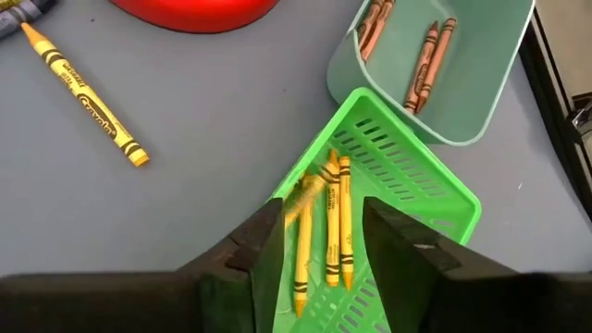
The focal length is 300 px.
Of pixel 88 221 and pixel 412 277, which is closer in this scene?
pixel 412 277

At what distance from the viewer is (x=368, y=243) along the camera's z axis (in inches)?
3.90

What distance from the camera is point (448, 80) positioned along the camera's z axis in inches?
9.50

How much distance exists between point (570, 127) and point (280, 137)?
278 mm

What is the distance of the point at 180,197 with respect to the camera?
7.03 inches

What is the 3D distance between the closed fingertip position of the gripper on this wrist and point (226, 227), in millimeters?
96

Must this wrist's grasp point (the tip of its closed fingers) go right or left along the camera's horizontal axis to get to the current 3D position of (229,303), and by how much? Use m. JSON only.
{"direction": "left", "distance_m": 0.021}

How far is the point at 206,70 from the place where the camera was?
0.19 m

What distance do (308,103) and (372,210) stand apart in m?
0.13

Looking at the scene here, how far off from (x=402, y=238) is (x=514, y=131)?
0.28m

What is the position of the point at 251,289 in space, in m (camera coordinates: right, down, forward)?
(-0.009, 0.025, 0.060)

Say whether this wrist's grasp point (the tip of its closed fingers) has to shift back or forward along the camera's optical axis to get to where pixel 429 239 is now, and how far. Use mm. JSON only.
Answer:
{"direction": "back", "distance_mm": 37}

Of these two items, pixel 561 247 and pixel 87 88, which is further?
pixel 561 247

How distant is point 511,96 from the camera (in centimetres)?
28.3

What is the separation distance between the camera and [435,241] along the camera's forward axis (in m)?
0.07

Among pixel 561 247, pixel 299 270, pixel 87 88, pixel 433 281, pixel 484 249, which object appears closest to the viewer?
pixel 433 281

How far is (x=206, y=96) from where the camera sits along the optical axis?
0.19 m

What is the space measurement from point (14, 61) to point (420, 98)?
25.7 cm

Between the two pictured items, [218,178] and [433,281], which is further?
[218,178]

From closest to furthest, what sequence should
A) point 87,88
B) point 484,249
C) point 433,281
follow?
point 433,281 < point 87,88 < point 484,249

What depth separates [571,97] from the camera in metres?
0.32

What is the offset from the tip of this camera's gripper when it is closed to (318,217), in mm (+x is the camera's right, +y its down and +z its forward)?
(4, 17, 96)

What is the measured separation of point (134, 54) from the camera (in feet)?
0.58

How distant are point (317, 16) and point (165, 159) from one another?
5.75 inches

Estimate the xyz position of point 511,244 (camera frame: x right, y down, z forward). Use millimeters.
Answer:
(190, 70, 265)

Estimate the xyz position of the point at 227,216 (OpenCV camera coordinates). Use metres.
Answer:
(-0.043, 0.032, 0.186)

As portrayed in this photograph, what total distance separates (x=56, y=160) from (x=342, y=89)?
16.7 centimetres
